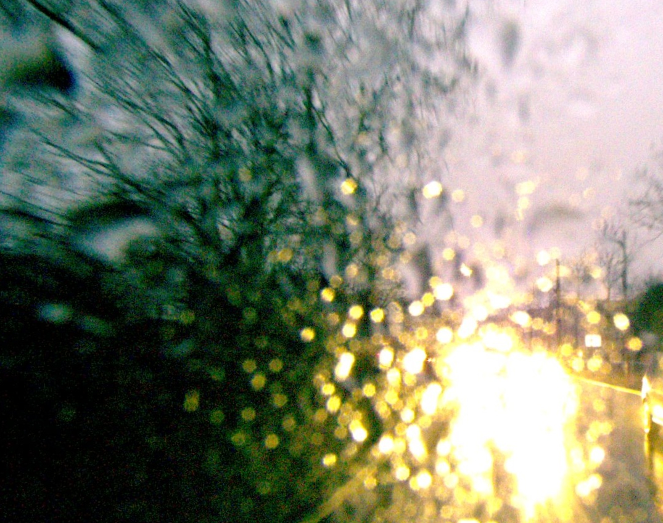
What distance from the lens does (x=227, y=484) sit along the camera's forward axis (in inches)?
240

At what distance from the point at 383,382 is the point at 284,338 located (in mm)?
4095

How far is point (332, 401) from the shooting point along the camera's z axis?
12.9 m

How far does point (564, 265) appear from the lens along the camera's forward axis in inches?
1582

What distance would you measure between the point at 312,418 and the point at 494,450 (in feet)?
22.7

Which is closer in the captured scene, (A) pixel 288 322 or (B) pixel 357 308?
(A) pixel 288 322

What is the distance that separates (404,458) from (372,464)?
118cm

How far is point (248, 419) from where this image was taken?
9173 millimetres

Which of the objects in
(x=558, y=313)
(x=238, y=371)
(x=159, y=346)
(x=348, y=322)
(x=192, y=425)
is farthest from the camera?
(x=558, y=313)

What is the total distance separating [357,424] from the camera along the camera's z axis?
11.1 metres

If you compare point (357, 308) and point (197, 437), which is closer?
point (197, 437)

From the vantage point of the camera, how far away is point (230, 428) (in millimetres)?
8274

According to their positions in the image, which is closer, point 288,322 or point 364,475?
point 364,475

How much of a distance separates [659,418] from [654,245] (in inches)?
464

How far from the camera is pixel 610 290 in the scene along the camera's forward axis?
25.6 m

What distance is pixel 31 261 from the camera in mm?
11611

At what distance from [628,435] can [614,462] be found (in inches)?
96.5

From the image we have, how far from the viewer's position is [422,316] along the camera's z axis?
40.8m

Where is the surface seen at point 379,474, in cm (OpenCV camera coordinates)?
(61, 296, 774)

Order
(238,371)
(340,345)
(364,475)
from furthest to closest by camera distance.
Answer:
(340,345)
(238,371)
(364,475)

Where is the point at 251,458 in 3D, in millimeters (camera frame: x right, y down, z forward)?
(-984, 2447, 7324)

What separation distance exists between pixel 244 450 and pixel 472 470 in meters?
3.02

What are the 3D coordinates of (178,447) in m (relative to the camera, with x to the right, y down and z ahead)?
(-1.69, 2.13, 6.92)
